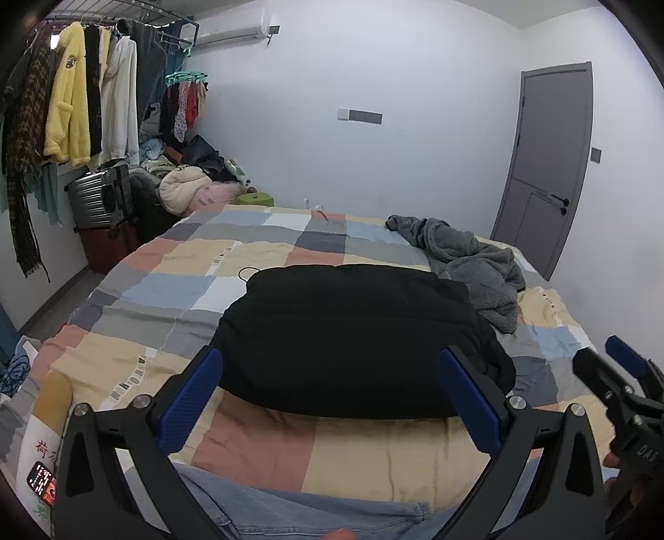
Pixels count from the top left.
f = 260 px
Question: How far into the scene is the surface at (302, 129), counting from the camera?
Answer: around 1.739 m

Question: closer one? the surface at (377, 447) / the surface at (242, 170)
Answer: the surface at (377, 447)

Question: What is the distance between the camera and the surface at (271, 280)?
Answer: around 0.457 m

